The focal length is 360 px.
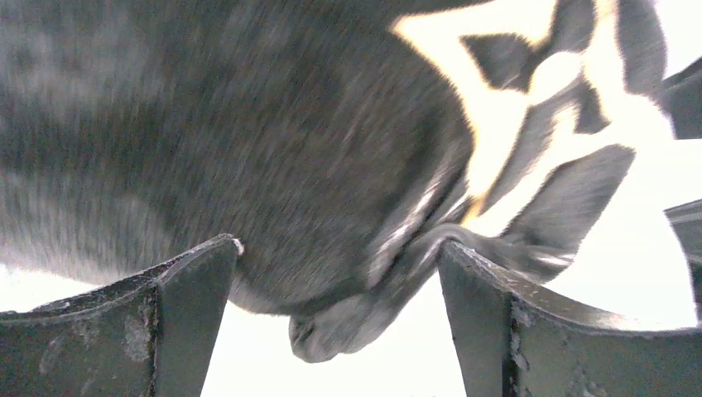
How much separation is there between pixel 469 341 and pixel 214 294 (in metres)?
0.088

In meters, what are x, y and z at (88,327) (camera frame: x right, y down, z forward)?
(-0.049, 0.024, 0.066)

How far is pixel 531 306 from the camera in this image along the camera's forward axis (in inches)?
3.04

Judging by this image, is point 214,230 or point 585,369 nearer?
point 585,369

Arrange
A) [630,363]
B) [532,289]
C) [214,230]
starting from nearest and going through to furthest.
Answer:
[630,363] < [532,289] < [214,230]

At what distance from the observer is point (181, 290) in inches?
4.00

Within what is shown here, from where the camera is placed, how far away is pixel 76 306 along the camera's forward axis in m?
0.076

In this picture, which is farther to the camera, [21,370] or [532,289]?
[532,289]

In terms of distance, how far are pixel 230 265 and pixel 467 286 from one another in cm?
9.1

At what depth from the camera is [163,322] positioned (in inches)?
3.62

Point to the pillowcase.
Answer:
[249,149]

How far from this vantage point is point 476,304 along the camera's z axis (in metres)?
0.103

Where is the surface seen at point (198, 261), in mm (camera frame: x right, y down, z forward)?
(-48, 20, 114)

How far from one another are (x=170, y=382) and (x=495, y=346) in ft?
0.285

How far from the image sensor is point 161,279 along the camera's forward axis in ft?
0.312

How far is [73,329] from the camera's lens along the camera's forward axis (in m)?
0.063

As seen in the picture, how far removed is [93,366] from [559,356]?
0.087m

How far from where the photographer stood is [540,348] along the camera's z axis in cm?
7.0
